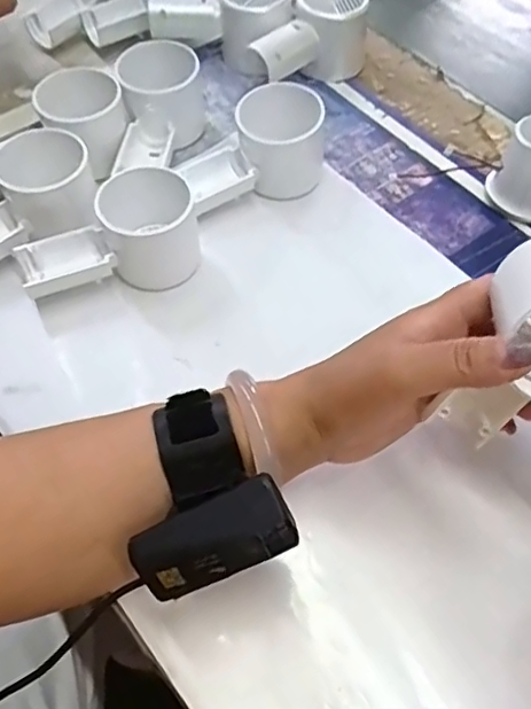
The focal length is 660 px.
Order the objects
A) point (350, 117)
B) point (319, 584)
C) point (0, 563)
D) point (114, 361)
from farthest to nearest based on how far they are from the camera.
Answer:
point (350, 117), point (114, 361), point (319, 584), point (0, 563)

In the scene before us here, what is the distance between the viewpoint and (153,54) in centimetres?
51.4

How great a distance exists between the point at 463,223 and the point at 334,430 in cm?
23.4

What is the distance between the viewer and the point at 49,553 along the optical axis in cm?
29.7

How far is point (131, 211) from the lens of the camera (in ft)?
1.314

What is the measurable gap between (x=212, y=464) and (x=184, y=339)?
12.6 cm

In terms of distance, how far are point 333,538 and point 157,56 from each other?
15.16 inches

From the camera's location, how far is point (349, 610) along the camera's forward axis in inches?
12.68

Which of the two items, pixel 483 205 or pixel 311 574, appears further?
pixel 483 205

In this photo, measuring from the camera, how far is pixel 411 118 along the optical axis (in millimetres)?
539

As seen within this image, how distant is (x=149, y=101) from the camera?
19.58 inches

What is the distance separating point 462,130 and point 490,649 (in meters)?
0.388

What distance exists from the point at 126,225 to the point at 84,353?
3.27 inches

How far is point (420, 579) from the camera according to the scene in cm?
33.2

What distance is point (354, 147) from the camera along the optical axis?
0.514 m

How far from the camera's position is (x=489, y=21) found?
0.641 meters

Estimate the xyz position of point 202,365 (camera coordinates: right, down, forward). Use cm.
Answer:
(-3.8, 0.7, 40.4)

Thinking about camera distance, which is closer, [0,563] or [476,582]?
[0,563]

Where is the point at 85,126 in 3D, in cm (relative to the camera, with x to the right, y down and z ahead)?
(-12.0, -15.2, 45.5)

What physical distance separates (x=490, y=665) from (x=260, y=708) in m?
0.112

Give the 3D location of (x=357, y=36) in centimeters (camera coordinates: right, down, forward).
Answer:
(7.7, -26.5, 56.3)

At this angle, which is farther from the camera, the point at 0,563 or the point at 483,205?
the point at 483,205

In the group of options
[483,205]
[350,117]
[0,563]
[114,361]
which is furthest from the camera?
[350,117]
